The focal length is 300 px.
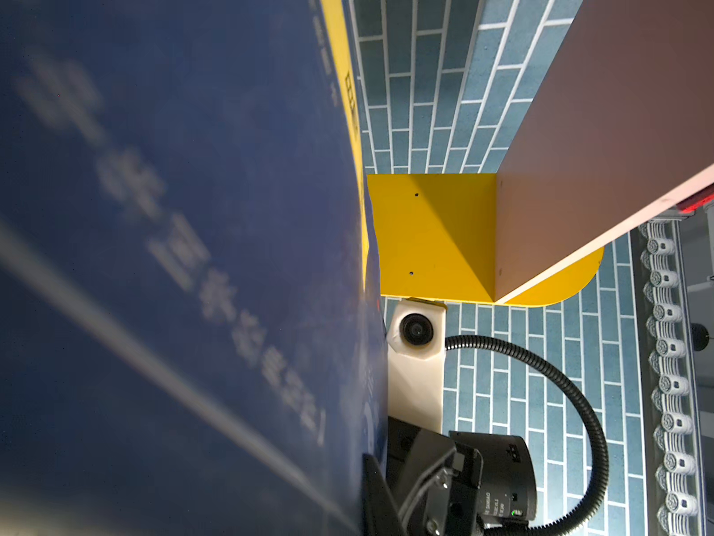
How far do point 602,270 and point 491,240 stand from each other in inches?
20.60

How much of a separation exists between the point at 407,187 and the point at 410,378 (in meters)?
0.410

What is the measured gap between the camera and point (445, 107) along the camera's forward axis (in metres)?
0.558

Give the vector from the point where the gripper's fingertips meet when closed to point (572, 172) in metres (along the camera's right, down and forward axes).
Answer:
(0.184, -0.130, 0.174)

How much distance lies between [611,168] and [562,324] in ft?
2.267

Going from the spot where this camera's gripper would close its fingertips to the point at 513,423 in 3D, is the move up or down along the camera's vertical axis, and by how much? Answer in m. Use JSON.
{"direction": "down", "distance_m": 0.308}

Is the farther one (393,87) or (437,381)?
(393,87)

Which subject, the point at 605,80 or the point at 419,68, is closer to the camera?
the point at 605,80

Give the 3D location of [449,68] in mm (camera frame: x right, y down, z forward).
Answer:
(140, -285, 487)

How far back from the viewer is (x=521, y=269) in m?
0.360

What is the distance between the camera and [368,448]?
0.101 metres

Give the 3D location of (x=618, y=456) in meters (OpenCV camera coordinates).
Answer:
(0.607, 0.411, 0.699)

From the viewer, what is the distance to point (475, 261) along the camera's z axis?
18.63 inches

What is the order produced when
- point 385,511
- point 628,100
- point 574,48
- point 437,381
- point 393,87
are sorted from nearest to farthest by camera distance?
point 385,511 → point 437,381 → point 628,100 → point 574,48 → point 393,87

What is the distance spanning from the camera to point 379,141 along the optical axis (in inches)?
26.01

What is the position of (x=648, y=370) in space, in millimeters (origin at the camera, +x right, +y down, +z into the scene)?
(689, 228, 727)

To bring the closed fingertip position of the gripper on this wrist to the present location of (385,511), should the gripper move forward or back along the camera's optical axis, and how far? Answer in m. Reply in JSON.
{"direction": "back", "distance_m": 0.026}

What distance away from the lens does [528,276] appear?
0.340 metres

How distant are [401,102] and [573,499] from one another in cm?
90.0

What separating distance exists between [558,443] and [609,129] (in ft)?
2.500

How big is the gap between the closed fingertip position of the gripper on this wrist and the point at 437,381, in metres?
0.079

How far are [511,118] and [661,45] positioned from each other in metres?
0.419

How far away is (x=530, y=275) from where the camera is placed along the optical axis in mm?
333

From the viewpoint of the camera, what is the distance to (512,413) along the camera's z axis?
75.1cm

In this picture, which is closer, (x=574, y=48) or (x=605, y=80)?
(x=605, y=80)

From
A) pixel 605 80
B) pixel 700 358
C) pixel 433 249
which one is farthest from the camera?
pixel 700 358

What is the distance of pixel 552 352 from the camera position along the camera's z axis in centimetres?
76.9
